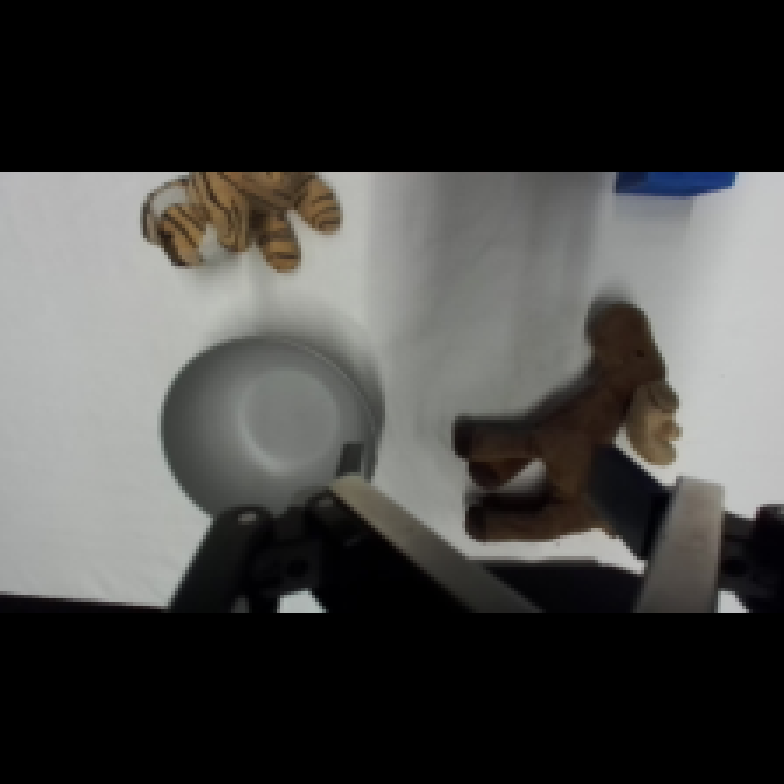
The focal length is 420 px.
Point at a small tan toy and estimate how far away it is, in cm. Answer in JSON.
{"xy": [197, 215], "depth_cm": 29.9}
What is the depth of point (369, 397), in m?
0.381
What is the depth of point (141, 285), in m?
0.368
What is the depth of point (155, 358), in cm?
38.6
